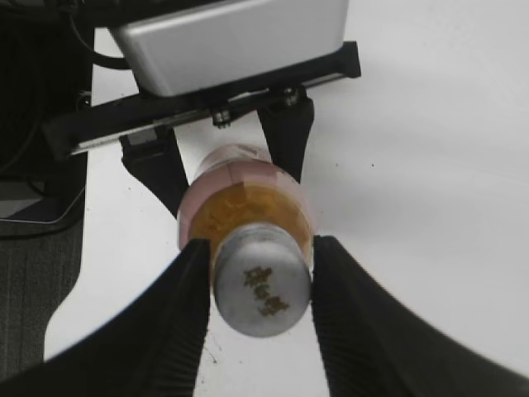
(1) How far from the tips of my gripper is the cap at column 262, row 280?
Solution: around 0.007 m
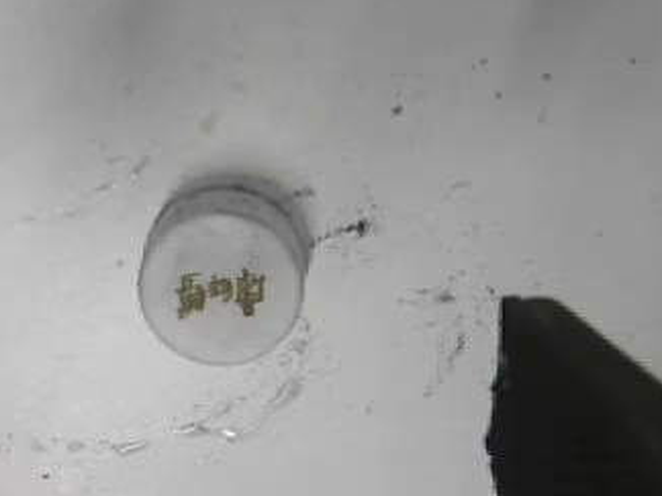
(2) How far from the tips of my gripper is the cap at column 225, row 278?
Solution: around 0.048 m
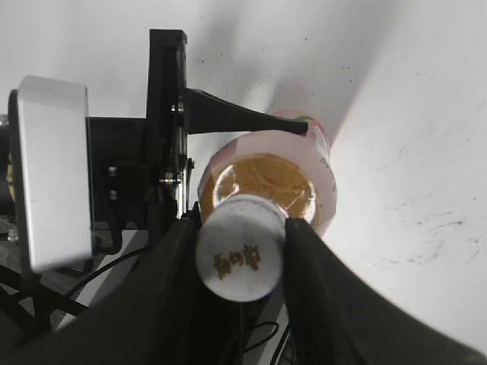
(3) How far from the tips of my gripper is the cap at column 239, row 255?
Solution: around 0.007 m
